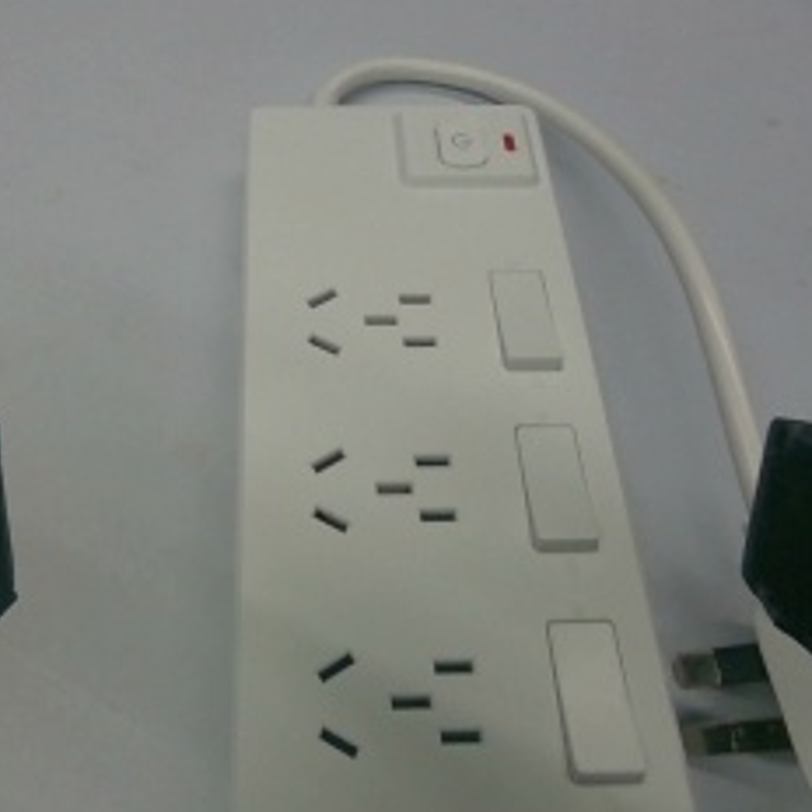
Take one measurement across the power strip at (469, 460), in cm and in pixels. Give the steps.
Real size ≈ 8.3 cm
Edge pixels: (243, 460), (610, 460)
Size in pixels = 610 - 243 = 367 px
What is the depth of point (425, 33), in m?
0.28
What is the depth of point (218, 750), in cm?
16.5
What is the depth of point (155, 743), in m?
0.17
